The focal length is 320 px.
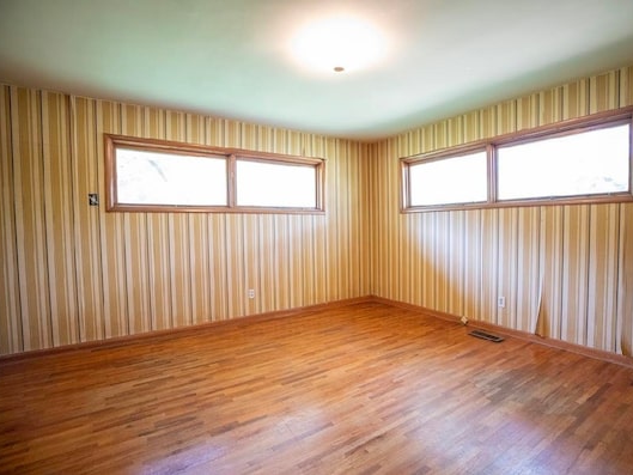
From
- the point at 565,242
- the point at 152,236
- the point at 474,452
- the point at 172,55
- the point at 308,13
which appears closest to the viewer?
the point at 474,452

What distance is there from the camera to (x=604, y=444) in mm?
1681

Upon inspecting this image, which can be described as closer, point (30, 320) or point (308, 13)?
point (308, 13)

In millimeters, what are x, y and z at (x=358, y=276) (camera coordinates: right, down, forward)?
(701, 644, 5208)

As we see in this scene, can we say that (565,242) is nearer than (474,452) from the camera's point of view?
No

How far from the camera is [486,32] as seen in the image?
84.3 inches

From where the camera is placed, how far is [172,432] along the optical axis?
1.94 m

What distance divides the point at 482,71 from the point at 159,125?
334 cm

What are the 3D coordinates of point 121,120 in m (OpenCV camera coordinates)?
(-2.06, -1.25, 3.50)

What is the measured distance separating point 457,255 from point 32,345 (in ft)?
15.1

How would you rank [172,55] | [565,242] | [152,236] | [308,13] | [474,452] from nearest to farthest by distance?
[474,452]
[308,13]
[172,55]
[565,242]
[152,236]

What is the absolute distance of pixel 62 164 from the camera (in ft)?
10.7

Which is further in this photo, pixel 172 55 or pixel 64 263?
pixel 64 263

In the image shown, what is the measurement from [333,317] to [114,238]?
274cm

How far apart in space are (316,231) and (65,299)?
9.85 feet

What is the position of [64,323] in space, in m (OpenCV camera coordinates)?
(-2.49, 0.85, 3.29)

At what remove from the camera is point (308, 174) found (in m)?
4.82

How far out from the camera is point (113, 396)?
7.80 ft

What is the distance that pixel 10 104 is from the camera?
3066 mm

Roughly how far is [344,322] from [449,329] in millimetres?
1270

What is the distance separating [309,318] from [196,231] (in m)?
1.83

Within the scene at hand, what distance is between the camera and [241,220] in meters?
4.21

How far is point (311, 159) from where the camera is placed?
4742mm
